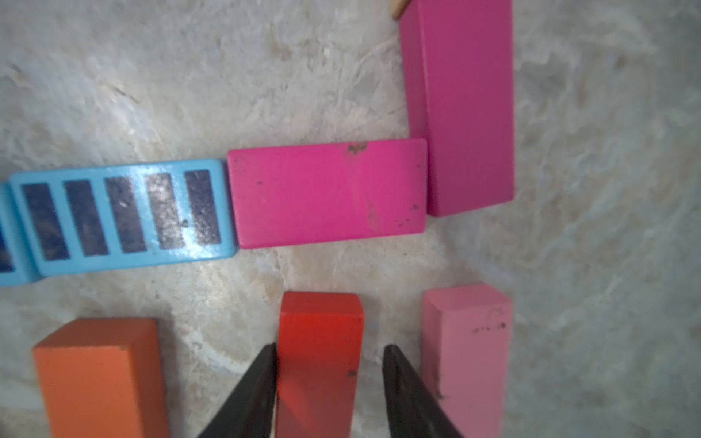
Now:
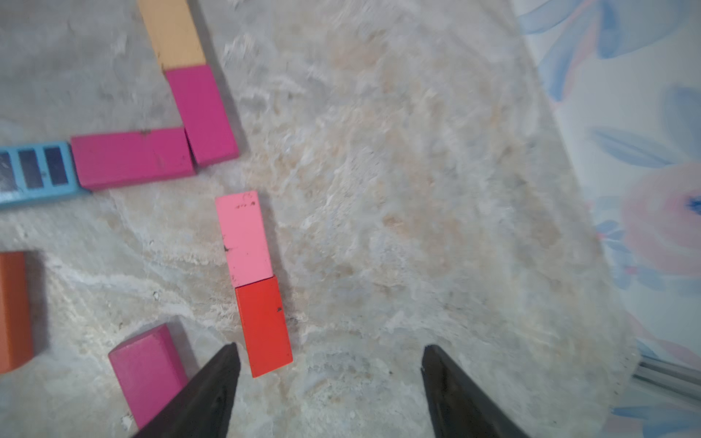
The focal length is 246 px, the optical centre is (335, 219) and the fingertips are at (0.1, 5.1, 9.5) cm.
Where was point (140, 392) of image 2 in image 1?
out of view
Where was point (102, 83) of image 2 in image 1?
[276, 21]
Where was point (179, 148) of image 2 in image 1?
[411, 189]
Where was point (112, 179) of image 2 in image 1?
[290, 238]
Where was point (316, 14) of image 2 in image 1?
out of view
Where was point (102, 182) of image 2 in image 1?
[272, 242]
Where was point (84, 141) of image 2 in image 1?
[250, 160]
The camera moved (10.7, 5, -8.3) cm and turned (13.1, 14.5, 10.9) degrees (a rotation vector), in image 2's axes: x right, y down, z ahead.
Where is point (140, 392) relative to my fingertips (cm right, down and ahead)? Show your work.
Same point in image 1: out of view, so can't triangulate
Depth by eye: about 15.1 cm
Right of the camera: about -12.0 cm
Down from the camera: about 10.0 cm
Offset = (right, down, depth) - fingertips = (-12.0, 10.0, 15.1) - (0.1, 5.1, 9.5) = (-12.1, 4.9, 5.6) cm
Between the fingers? no
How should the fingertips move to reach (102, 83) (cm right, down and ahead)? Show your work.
Same point in image 1: (276, 21)
Lens distortion: small
With the camera's turn undone = (276, 21) rotated by (-13.1, -14.5, -10.9) degrees = (187, 104)
Shift in x = 187 - 102 = 85 px
Pixels from centre = 187 - 335 = -148 px
Depth = (focal length * move right - pixels from centre * move ahead) / shift = (246 * 10.7 - (-148) * (-8.3)) / 85 = (2632.2 - 1228.4) / 85 = 1403.8 / 85 = 16.5 cm
Right of the camera: about -15.6 cm
Down from the camera: about -8.5 cm
Offset = (right, down, depth) - fingertips = (-15.6, -8.5, 16.5) - (0.1, 5.1, 9.5) = (-15.7, -13.6, 7.0) cm
Between the fingers? no
